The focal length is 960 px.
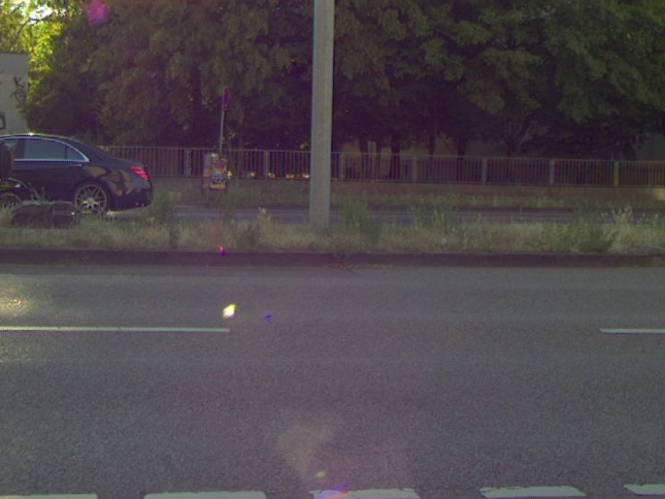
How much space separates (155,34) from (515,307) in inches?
759

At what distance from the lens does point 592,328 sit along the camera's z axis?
308 inches

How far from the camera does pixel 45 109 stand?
112ft

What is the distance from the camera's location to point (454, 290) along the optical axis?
9027 millimetres

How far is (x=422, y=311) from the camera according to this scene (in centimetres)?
815

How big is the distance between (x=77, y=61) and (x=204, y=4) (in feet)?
28.6

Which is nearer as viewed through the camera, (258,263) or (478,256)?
(258,263)

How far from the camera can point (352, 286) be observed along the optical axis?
9088 millimetres

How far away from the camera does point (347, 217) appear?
38.5 ft

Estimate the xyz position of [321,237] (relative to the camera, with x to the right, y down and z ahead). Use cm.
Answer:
(-16, -14, 1115)

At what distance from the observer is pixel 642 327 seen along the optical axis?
315 inches

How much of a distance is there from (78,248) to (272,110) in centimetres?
1931

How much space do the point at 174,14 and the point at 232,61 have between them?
8.74 ft

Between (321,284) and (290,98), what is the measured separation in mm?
20709

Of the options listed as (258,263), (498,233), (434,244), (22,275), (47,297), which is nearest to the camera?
(47,297)

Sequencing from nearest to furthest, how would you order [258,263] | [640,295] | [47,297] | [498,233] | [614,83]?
1. [47,297]
2. [640,295]
3. [258,263]
4. [498,233]
5. [614,83]

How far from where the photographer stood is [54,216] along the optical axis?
1077 cm

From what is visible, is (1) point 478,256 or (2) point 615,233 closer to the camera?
(1) point 478,256

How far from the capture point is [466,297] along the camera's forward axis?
8878mm

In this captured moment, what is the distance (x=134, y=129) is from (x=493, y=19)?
10.6 m

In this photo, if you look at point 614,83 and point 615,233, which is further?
point 614,83

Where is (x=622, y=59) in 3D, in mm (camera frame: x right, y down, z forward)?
(8261, -5336, 28974)

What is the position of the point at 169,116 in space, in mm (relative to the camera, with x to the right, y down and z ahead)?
(-5602, -4357, 32253)
